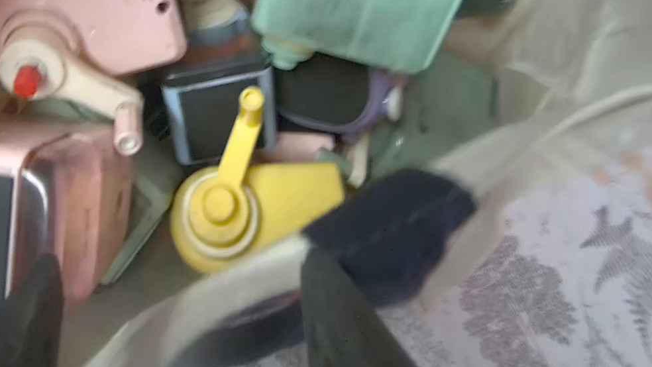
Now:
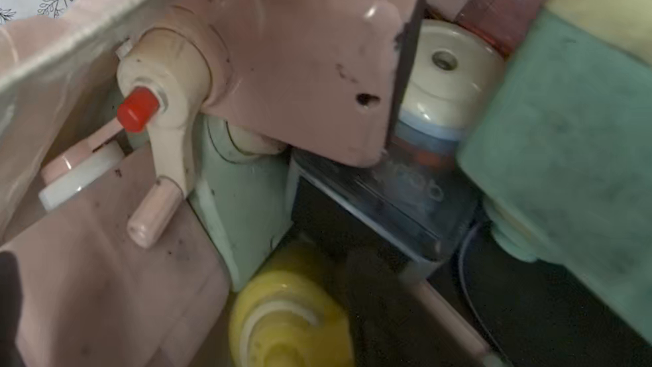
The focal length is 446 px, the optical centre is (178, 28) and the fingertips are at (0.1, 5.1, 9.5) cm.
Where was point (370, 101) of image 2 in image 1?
[165, 7]
